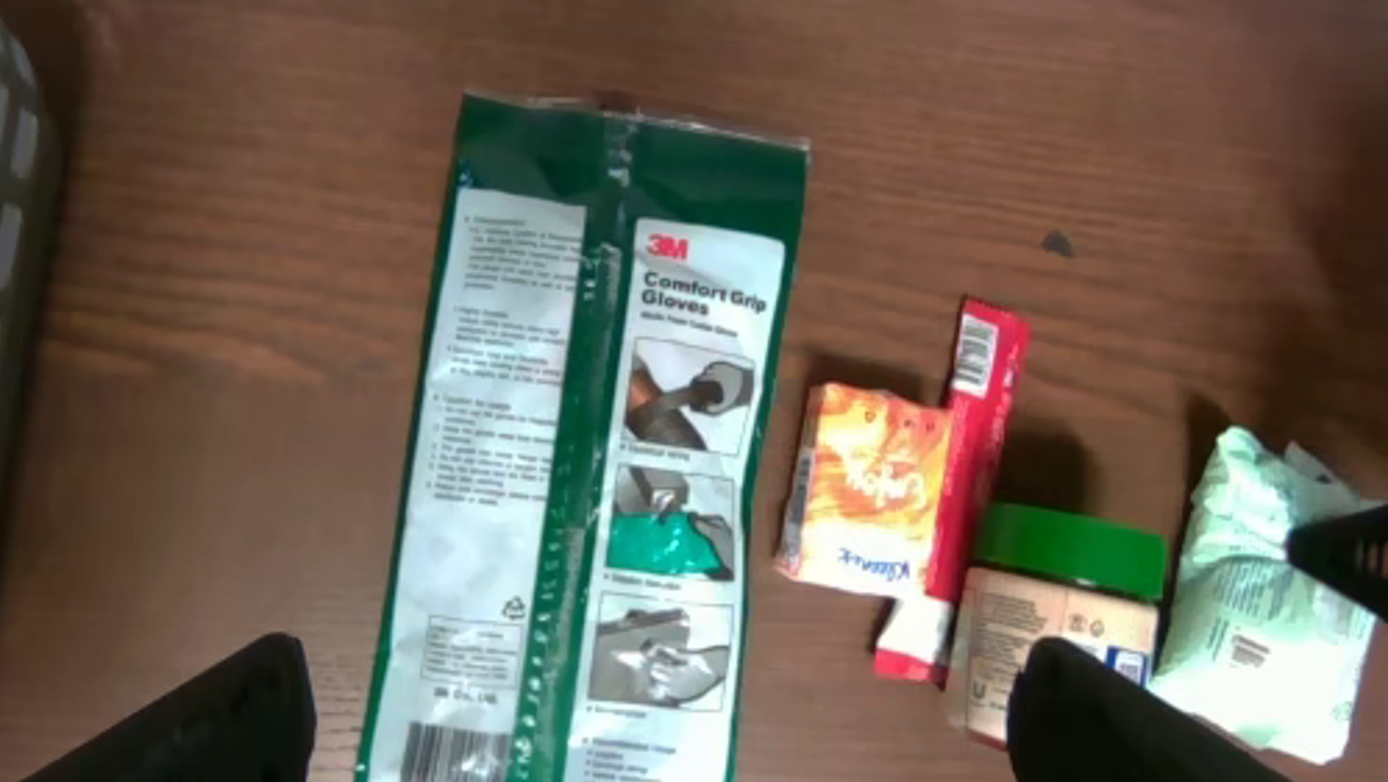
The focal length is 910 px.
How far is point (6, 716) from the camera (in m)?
0.308
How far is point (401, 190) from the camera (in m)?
0.349
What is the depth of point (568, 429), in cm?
33.5
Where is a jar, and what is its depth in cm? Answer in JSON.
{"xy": [1066, 580], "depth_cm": 31.0}
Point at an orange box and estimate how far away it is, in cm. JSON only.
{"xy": [866, 482], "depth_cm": 33.7}
